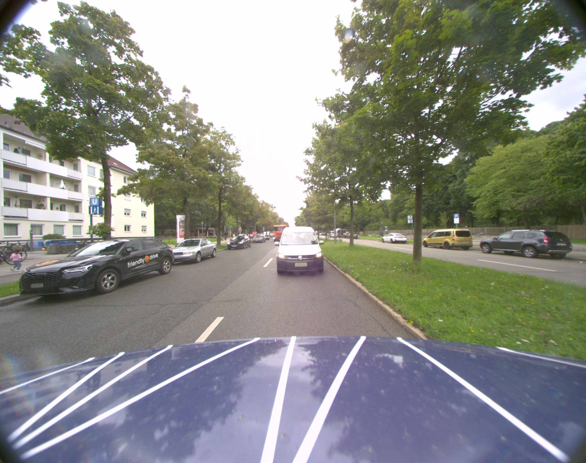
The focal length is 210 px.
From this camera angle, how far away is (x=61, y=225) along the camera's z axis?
2622 cm

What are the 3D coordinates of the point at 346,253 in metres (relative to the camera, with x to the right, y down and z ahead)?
(3.22, 1.23, 12.74)

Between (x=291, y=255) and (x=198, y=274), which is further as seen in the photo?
(x=198, y=274)

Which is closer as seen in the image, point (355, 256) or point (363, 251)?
point (355, 256)

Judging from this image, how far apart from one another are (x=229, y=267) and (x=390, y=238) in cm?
2573

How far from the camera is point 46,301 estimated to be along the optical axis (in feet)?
18.8

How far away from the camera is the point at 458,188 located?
137ft

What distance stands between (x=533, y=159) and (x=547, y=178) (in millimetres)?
15373

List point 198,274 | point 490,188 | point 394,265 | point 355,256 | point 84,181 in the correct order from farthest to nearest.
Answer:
point 84,181
point 490,188
point 355,256
point 198,274
point 394,265

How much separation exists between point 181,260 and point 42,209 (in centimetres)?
2791

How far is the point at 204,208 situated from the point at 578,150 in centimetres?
5577

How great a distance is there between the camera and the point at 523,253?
12.4m

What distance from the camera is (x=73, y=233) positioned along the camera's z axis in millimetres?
27520

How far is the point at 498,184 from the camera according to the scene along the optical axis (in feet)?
84.7

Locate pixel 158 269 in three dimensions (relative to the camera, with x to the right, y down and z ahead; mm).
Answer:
(-5350, 1395, 8095)

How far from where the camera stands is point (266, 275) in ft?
26.8

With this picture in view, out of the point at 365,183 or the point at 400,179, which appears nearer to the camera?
the point at 400,179

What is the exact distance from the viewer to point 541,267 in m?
9.53

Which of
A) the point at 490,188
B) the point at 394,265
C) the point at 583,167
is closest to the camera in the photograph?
the point at 394,265

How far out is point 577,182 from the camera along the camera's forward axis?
13.9 metres

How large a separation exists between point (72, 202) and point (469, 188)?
5861cm

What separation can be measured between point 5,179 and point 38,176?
13.8 ft

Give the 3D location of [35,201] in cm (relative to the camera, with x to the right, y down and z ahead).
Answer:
(-3085, -383, 2458)
